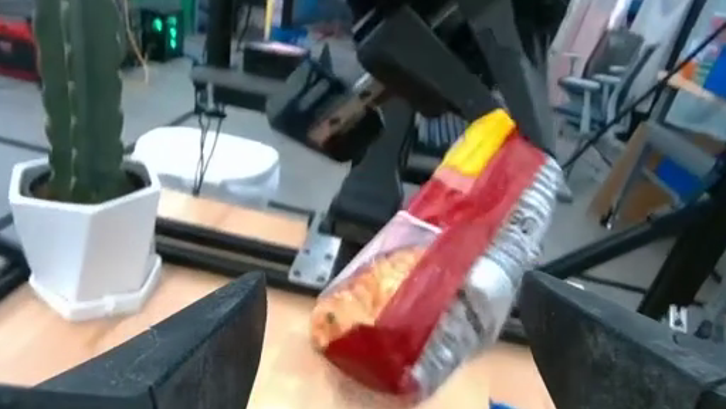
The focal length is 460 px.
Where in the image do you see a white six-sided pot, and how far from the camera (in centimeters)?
(84, 223), 41.3 centimeters

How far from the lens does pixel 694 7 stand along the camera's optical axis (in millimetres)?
4104

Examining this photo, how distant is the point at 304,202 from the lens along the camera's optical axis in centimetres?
249.7

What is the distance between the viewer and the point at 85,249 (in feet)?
1.405

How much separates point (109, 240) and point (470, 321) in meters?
0.423

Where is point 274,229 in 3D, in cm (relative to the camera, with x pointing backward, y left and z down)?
(-69.2, 13.4, 3.8)

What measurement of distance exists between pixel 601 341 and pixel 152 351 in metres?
0.073

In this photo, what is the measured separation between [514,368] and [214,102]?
2.445ft

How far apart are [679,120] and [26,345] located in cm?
355.5

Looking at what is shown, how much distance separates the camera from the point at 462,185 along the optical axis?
0.444 ft

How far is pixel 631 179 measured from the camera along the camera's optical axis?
9.559ft

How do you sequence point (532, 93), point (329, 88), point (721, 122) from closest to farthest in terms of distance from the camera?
point (532, 93), point (329, 88), point (721, 122)

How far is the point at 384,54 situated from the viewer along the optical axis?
179mm

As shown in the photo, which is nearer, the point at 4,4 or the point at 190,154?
the point at 190,154

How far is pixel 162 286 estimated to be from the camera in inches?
21.42

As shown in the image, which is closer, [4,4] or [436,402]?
[436,402]

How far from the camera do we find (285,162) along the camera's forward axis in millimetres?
2939

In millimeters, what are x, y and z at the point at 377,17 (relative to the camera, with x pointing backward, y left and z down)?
(-191, -6, -76)
